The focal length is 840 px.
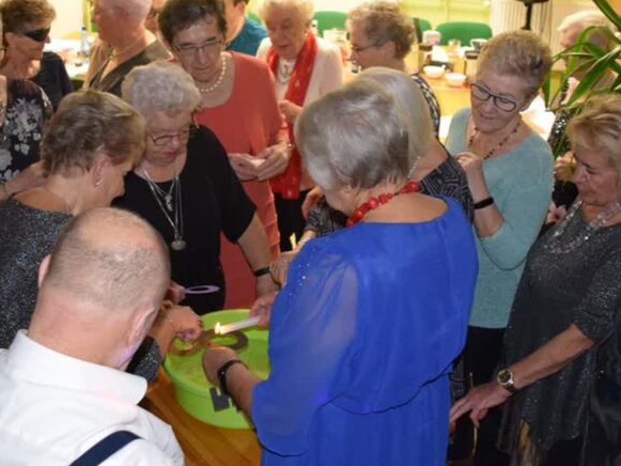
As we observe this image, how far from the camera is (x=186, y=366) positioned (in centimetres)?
230

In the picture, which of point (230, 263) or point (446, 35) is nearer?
point (230, 263)

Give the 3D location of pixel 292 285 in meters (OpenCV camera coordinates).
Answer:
(-0.04, 0.11, 1.81)

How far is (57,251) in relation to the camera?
4.72 ft

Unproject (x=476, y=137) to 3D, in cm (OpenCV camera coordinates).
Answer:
(58, -34, 293)

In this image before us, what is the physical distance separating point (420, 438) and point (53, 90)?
2.38 m

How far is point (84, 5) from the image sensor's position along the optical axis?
8.48 meters

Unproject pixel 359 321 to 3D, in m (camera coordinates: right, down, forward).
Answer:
(0.10, 0.18, 1.73)

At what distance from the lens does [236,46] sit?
479 cm

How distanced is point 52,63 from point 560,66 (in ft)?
13.4

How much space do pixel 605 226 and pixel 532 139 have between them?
0.49m

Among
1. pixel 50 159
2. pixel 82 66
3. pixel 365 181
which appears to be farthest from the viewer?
pixel 82 66

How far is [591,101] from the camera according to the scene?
106 inches

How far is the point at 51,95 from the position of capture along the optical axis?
142 inches

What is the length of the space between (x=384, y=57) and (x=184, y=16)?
83 cm

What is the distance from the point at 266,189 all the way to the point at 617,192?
1.49 m

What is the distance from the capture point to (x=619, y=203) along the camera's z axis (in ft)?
7.91

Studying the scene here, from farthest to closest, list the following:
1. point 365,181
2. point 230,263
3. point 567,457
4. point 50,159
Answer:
1. point 230,263
2. point 567,457
3. point 50,159
4. point 365,181

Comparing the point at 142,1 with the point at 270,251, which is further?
the point at 142,1

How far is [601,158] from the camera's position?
2.39 metres

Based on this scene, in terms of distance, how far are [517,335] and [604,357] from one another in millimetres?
395

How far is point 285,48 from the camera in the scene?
4253mm

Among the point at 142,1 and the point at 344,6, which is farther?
the point at 344,6
